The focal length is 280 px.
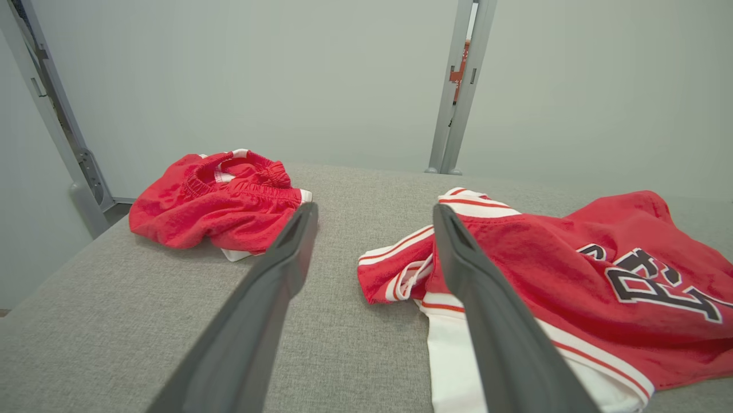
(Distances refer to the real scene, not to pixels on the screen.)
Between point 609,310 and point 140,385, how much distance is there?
0.32 metres

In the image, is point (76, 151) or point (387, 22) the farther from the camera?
point (76, 151)

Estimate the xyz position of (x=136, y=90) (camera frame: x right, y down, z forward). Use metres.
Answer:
(-0.574, -0.271, 0.676)

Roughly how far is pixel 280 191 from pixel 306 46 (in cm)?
47.7

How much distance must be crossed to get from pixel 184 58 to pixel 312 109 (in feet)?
1.04

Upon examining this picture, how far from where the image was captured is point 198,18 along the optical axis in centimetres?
59.9

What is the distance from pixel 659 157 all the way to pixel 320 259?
98.2cm

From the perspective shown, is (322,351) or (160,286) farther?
(160,286)

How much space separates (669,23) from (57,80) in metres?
1.46

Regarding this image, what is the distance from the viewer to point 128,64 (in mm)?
646

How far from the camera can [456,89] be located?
669 mm

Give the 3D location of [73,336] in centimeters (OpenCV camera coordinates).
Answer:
(-21.7, 10.2, 19.4)

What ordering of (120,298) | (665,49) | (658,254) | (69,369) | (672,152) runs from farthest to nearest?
(672,152)
(665,49)
(658,254)
(120,298)
(69,369)

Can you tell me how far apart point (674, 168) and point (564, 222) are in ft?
2.65

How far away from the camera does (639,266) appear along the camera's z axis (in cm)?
22.6

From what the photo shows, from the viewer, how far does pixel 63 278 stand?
246 millimetres

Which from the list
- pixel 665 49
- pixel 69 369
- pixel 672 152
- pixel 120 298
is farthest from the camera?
pixel 672 152

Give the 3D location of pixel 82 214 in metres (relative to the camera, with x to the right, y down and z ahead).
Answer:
(-0.635, 0.036, 0.598)

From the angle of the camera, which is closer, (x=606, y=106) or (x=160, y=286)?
(x=160, y=286)

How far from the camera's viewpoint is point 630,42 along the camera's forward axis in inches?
23.40

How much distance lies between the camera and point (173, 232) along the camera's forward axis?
10.00 inches

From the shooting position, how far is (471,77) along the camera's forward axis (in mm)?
654

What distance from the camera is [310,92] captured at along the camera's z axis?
0.68 m
